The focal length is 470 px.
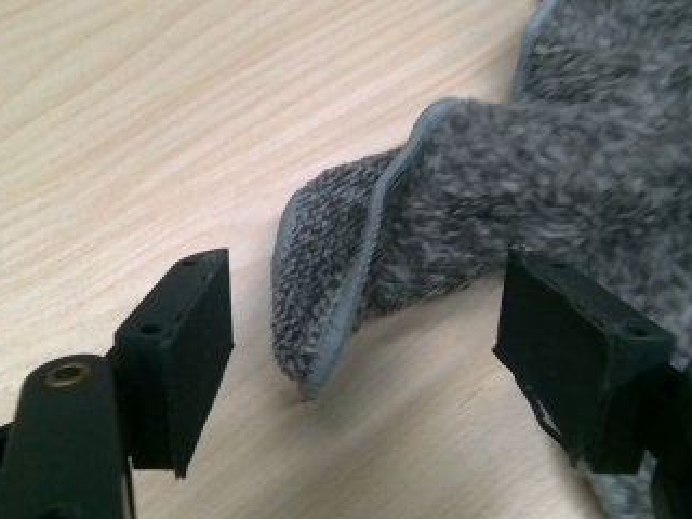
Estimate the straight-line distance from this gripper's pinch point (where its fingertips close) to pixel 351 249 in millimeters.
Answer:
15

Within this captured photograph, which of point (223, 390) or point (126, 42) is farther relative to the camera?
point (126, 42)

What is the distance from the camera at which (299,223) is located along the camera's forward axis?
12.5 cm

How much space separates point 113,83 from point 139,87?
1.1 centimetres

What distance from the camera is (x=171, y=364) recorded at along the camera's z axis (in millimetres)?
68

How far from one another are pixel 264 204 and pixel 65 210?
67 mm

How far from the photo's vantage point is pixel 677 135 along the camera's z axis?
150 mm

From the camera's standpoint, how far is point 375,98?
0.574ft

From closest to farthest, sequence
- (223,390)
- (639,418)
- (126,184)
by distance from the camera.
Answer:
1. (639,418)
2. (223,390)
3. (126,184)

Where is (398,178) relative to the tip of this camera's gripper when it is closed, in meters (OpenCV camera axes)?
(0.009, -0.029, 0.013)

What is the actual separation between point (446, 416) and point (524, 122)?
0.290 ft

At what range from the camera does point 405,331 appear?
138 millimetres

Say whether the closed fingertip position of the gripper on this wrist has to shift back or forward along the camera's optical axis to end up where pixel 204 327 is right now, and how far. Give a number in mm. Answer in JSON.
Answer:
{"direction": "back", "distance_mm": 31}

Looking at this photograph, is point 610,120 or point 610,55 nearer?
point 610,120

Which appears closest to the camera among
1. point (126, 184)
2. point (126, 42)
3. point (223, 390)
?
point (223, 390)

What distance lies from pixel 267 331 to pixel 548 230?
3.27 inches

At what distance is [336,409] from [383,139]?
93 millimetres

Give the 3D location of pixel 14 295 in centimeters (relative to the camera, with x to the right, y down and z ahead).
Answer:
(-10.2, 1.1, 13.9)

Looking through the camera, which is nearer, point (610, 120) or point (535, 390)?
point (535, 390)

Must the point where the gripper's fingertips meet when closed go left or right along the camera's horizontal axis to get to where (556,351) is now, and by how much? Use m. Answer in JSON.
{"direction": "right", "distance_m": 0.031}

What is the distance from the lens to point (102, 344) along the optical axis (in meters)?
0.134

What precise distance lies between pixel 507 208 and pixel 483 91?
0.214 feet

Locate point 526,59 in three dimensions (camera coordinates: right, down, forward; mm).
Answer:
(64, -71, 169)

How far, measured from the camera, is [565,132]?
142 millimetres

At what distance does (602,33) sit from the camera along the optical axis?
174mm

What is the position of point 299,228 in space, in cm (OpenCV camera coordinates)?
(-1.3, -0.8, 12.5)

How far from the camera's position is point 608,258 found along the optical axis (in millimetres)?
137
